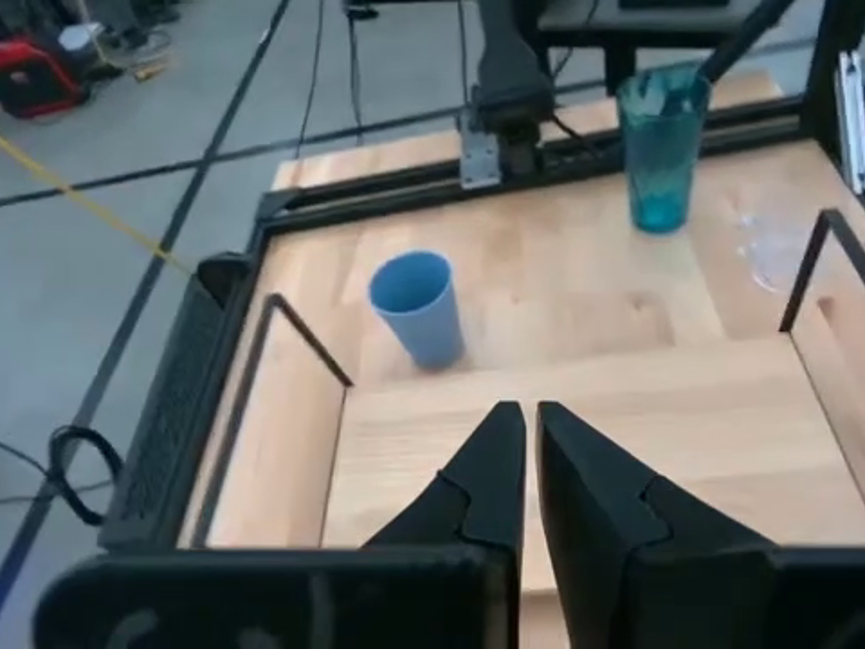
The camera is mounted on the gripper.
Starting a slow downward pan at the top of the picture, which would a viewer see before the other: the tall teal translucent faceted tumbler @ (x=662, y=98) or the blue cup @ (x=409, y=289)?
the tall teal translucent faceted tumbler
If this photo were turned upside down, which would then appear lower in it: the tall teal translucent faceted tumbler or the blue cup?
the tall teal translucent faceted tumbler
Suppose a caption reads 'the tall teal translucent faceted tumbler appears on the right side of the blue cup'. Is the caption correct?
yes
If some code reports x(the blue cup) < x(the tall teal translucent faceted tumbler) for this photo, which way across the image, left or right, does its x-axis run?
right
